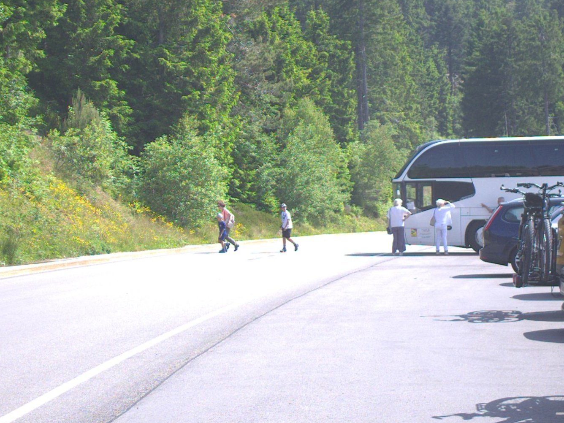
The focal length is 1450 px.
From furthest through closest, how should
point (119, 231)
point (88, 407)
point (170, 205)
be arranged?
point (170, 205), point (119, 231), point (88, 407)

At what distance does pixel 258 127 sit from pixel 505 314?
60277 mm

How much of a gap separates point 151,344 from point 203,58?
55843mm

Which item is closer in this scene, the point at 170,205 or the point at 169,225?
the point at 169,225

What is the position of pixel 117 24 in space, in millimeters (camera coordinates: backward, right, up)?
(-67093, -7631, 8644)

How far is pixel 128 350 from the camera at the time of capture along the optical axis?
14445mm

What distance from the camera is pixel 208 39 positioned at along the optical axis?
72009mm

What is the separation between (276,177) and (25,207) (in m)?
35.1

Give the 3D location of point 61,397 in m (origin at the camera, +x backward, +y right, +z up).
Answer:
(-10.99, -1.68, -1.41)

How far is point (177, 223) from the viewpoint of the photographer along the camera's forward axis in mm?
59569

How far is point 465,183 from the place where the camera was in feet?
141

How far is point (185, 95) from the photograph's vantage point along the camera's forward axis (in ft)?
228

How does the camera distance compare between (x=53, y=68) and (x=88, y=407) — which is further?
(x=53, y=68)

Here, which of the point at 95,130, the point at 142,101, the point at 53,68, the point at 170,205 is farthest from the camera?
the point at 53,68

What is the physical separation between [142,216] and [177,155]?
901cm

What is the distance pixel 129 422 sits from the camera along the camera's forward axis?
9.65m

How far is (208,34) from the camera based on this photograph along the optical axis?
76744 millimetres

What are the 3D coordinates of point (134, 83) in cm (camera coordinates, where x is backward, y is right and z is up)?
(-7440, -757, 654)

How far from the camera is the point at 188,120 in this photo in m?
68.9

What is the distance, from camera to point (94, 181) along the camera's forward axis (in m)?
55.8

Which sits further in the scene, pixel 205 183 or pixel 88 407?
pixel 205 183

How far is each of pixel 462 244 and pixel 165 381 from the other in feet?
104

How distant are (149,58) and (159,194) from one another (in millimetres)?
10721
